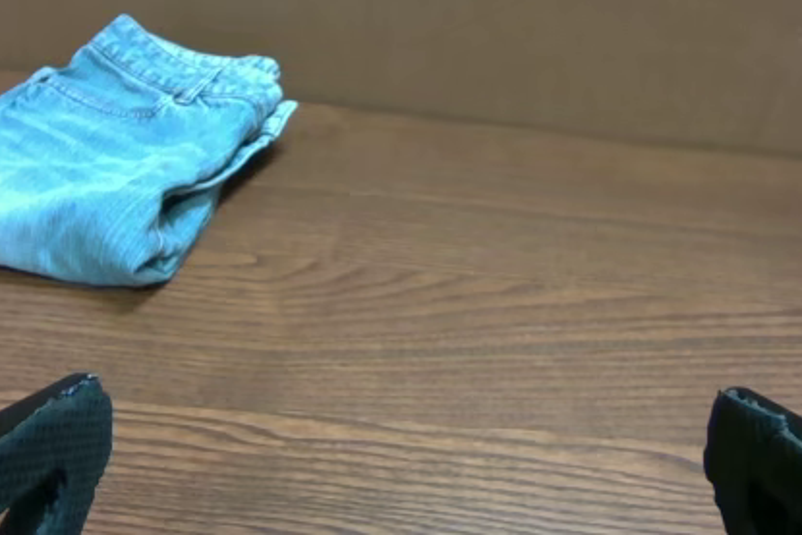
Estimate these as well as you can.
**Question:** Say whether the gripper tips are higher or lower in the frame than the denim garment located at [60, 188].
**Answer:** lower

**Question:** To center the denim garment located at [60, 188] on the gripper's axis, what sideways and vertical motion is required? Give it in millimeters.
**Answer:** left: 213 mm; down: 94 mm

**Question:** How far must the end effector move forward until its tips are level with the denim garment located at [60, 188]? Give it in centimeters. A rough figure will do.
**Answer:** 27 cm

